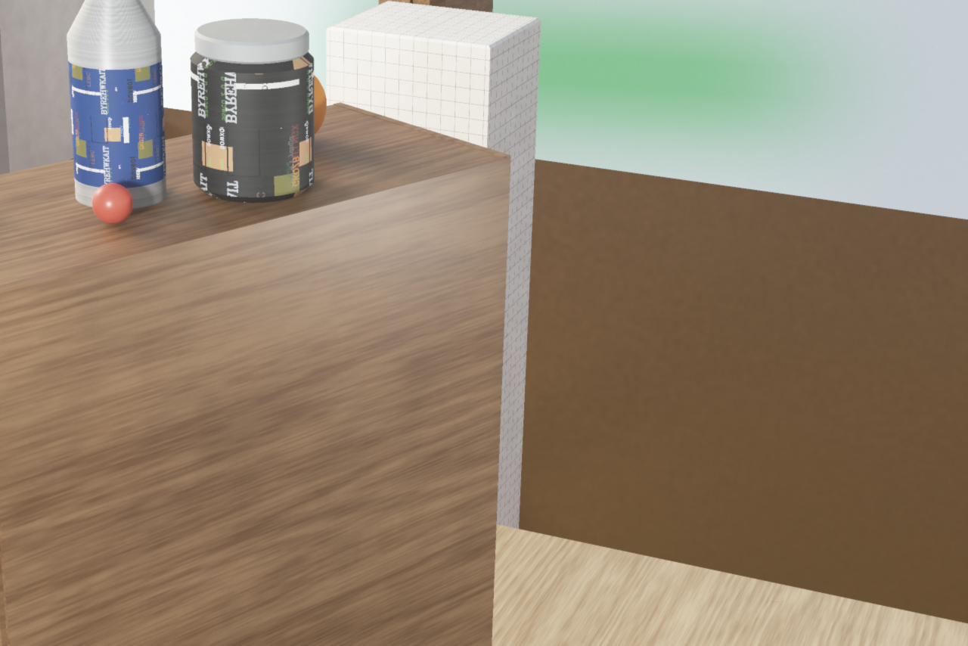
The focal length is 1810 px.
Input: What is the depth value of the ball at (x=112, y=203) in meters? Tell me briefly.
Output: Roughly 1.18 m from the viewpoint.
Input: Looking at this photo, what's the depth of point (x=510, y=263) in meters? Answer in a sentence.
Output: It's about 2.79 m away.
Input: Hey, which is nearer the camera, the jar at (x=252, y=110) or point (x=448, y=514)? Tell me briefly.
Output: Should be the jar at (x=252, y=110).
